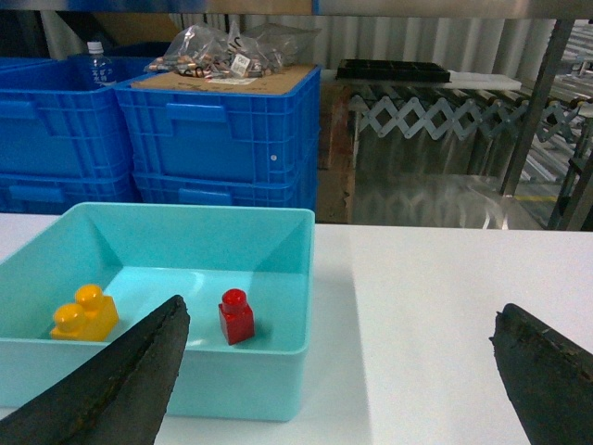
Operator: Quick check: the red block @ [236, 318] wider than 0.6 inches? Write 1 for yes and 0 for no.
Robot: 1
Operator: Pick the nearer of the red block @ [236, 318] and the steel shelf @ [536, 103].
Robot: the red block
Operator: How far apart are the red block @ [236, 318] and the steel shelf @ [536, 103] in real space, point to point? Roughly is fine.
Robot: 122 centimeters
